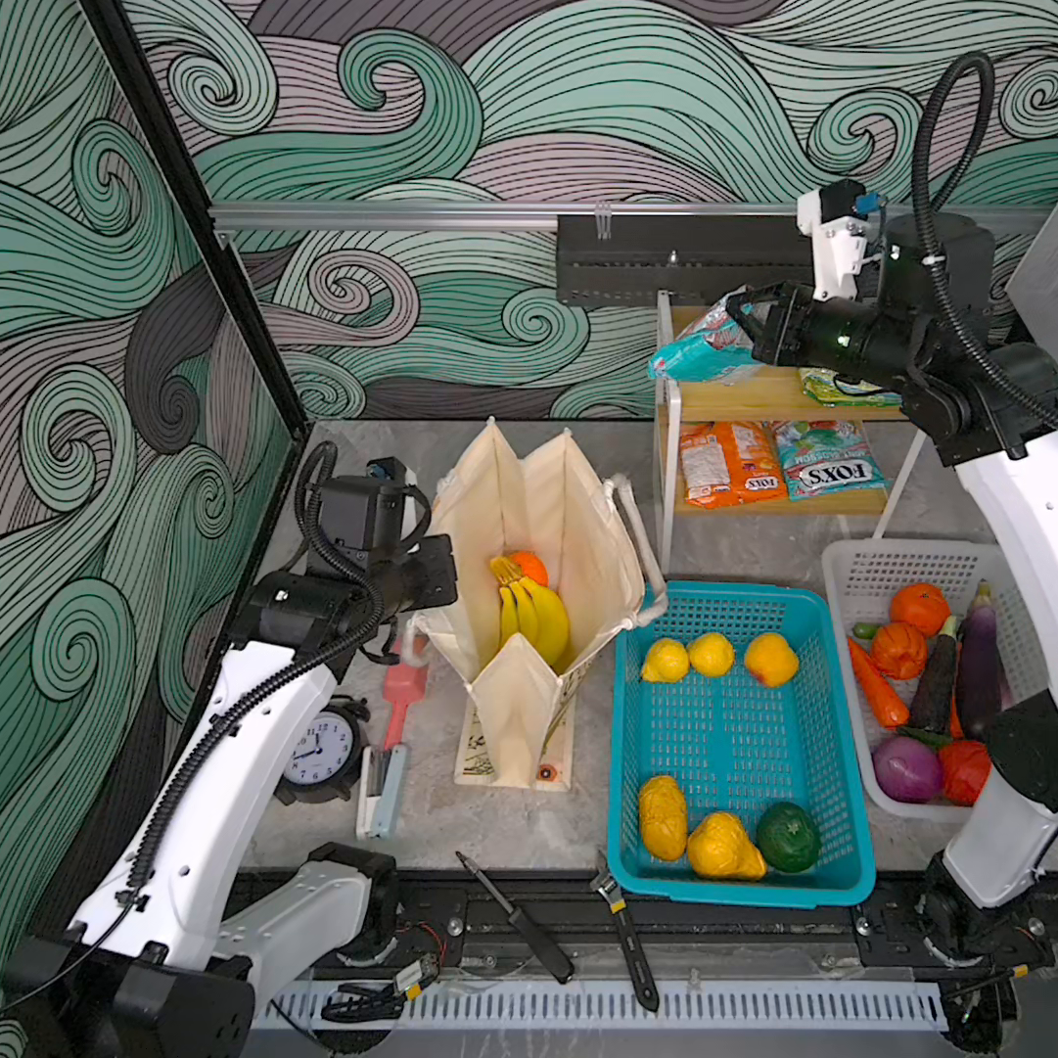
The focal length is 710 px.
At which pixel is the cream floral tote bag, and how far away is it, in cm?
(553, 555), 104.3 cm
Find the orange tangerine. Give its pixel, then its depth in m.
(529, 564), 0.982 m
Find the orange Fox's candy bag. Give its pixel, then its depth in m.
(722, 464), 0.933 m
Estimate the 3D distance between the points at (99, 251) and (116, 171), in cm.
10.5
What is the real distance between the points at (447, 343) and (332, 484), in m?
0.659
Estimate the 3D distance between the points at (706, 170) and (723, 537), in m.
0.520
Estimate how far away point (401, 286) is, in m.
1.082
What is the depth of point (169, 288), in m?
0.920
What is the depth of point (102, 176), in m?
0.799
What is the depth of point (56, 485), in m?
0.736
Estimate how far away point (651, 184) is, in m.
0.953
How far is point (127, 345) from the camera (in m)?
0.840
